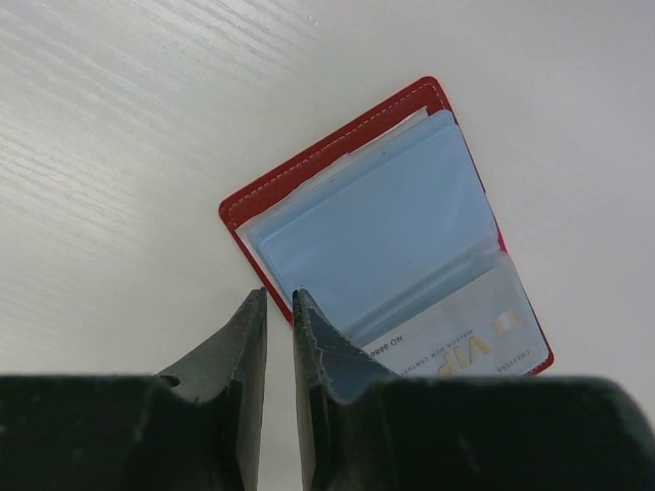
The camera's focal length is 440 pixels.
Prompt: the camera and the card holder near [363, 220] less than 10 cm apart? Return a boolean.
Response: false

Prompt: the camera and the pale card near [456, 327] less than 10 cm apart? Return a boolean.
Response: false

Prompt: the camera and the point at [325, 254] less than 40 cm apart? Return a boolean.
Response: true

